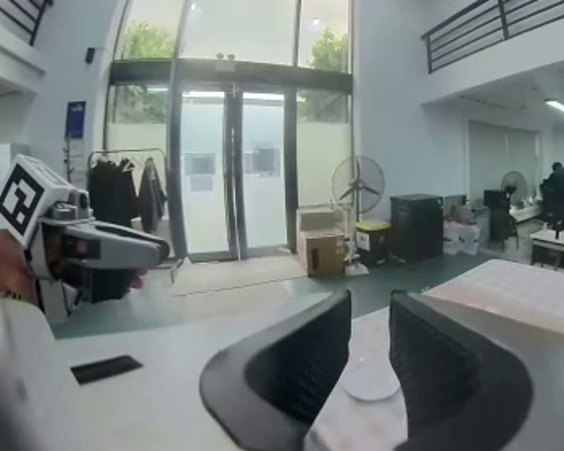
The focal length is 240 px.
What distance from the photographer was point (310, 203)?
3463mm

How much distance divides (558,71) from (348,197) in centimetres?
315.4

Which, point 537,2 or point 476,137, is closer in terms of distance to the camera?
point 537,2

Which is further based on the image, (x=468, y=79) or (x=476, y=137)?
(x=476, y=137)

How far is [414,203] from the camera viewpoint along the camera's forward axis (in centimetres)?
271.8

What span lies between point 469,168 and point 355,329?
4.403m

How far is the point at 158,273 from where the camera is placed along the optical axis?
9.888 feet

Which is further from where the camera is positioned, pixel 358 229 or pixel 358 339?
pixel 358 229

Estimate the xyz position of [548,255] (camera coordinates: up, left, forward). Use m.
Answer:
(-0.561, -2.873, 1.676)

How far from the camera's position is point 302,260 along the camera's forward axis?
3.112 metres

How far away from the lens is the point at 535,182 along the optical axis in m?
3.549

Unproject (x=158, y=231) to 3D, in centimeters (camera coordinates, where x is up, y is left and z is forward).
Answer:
(-10.8, 150.6, 308.6)

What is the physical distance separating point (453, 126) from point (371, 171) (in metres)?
2.030

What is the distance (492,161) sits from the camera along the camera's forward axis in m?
3.524

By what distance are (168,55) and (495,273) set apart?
3967 mm

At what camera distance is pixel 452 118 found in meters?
3.216

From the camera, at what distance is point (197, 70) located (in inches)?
111.98

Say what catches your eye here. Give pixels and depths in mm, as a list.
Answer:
- plate (374, 382): 547 mm
